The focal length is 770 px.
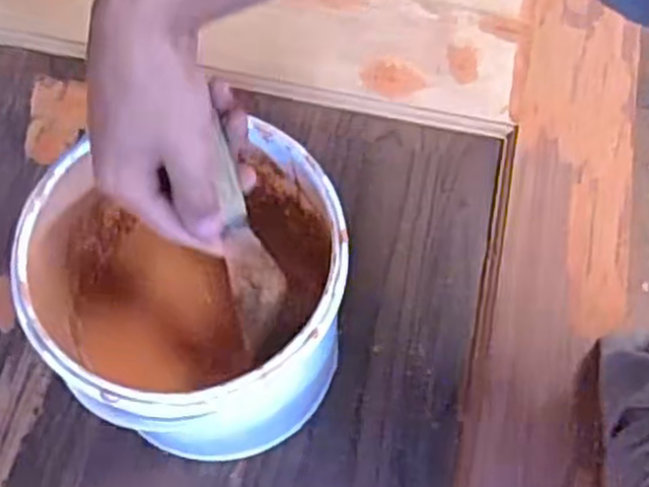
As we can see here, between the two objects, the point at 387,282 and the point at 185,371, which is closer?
the point at 185,371

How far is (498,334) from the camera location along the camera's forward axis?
0.608 meters

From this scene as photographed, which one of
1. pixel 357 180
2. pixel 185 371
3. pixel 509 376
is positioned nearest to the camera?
pixel 185 371

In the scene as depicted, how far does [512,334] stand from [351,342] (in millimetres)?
128

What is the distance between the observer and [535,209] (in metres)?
0.654

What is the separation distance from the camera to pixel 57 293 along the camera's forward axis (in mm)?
503

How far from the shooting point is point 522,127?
2.226ft

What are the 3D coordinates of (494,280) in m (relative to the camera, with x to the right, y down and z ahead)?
(0.140, 0.030, 0.632)

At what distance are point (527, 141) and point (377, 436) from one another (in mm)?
291

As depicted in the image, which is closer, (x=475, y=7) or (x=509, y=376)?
(x=509, y=376)

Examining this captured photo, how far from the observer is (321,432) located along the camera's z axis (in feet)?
1.865

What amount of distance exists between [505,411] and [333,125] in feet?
0.931

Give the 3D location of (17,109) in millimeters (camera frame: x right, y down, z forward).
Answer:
(-270, -118, 692)

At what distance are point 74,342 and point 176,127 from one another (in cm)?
19.3

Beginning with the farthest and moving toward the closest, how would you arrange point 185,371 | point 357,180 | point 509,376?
point 357,180 > point 509,376 > point 185,371

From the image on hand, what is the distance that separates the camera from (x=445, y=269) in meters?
0.639

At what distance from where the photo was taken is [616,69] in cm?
68.6

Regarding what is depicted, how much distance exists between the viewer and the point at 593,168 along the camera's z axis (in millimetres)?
658

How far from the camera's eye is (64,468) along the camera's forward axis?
560mm

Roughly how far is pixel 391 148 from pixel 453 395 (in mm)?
225

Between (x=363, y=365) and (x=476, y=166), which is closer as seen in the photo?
(x=363, y=365)

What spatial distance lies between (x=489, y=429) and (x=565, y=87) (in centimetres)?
32.1

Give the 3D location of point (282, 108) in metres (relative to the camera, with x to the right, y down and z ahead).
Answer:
(-0.036, -0.117, 0.670)
